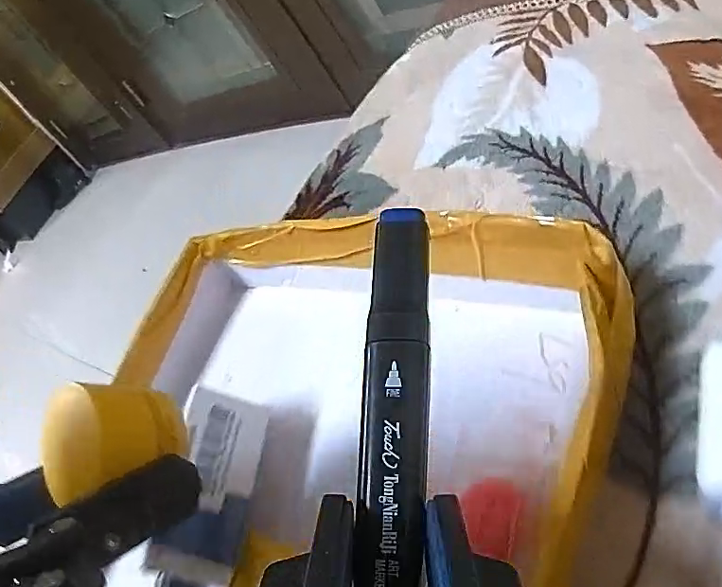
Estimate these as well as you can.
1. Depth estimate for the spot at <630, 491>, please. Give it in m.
0.169 meters
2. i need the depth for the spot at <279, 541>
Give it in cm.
21.3 centimeters
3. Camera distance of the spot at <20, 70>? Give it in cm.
198.4 centimeters
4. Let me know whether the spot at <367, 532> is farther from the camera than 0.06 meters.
Yep
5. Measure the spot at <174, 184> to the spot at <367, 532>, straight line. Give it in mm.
1773 millimeters
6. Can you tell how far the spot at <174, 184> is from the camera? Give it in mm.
1739 millimeters
